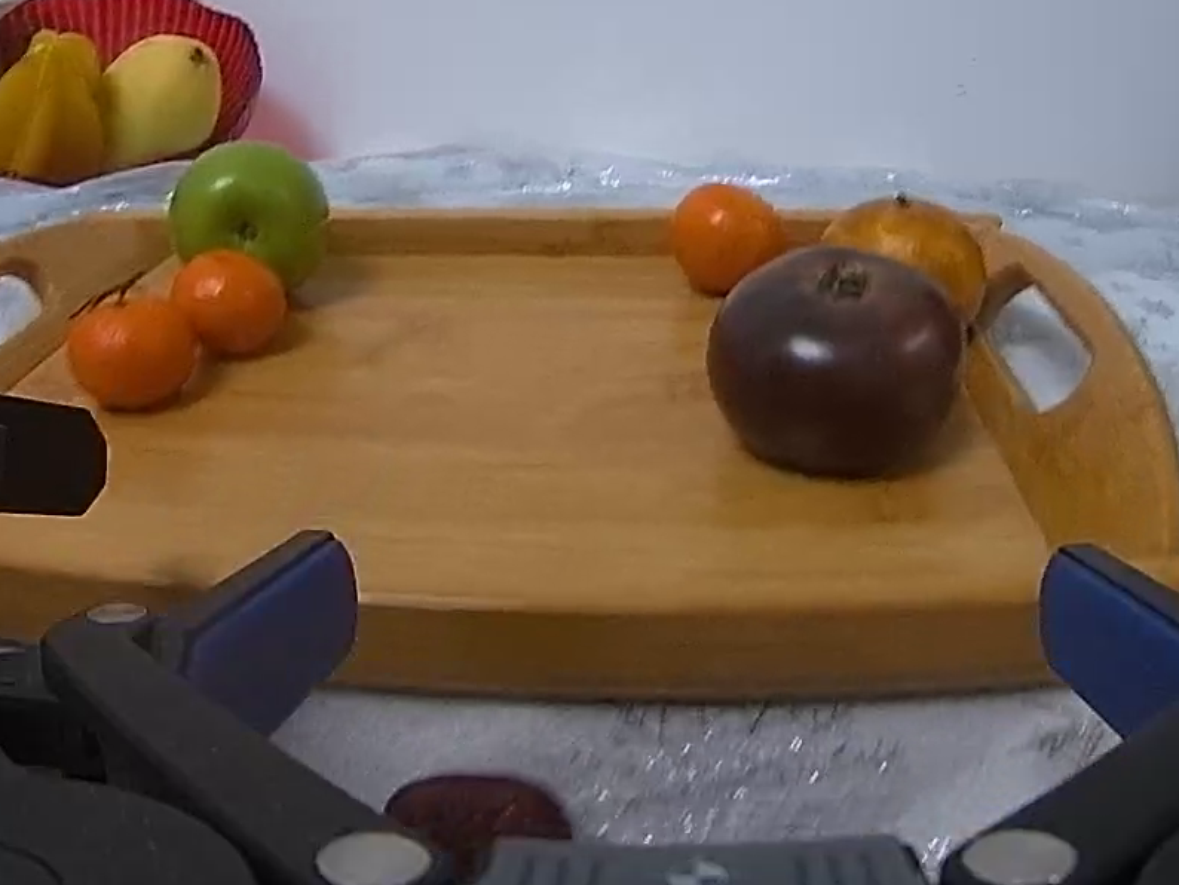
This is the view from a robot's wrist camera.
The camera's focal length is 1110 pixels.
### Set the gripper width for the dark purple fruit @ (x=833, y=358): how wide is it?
6.2 cm

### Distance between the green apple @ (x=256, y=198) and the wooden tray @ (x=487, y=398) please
11.5 cm

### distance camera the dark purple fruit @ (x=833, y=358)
25.7 cm

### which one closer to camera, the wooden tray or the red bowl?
the wooden tray

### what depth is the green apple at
34.9 cm

